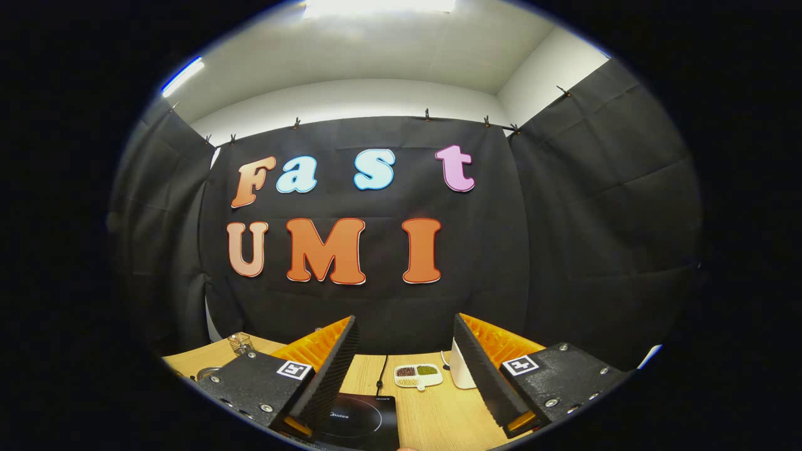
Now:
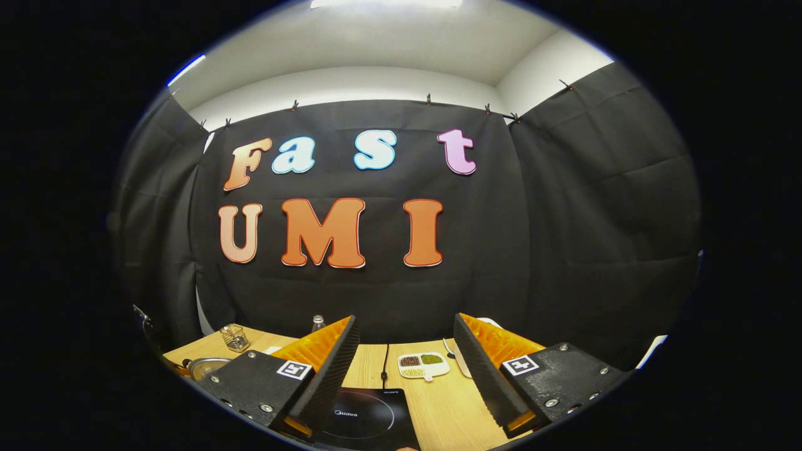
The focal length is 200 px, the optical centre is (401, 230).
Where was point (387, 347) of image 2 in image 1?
[386, 358]
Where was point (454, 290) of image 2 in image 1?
[452, 305]
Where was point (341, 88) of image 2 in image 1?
[344, 102]
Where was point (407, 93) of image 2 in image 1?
[407, 108]
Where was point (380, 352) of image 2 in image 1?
[378, 362]
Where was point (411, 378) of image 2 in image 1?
[405, 386]
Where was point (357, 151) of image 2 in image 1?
[357, 171]
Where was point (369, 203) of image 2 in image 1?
[369, 223]
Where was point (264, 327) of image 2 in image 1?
[271, 337]
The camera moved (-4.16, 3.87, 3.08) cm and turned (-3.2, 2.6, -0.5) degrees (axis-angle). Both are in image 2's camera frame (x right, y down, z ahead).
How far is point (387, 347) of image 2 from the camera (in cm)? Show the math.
In image 1: (386, 358)
Lens distortion: too large to triangulate
Depth: about 63.5 cm
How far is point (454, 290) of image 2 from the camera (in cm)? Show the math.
In image 1: (452, 305)
Lens distortion: too large to triangulate
Depth: about 76.4 cm
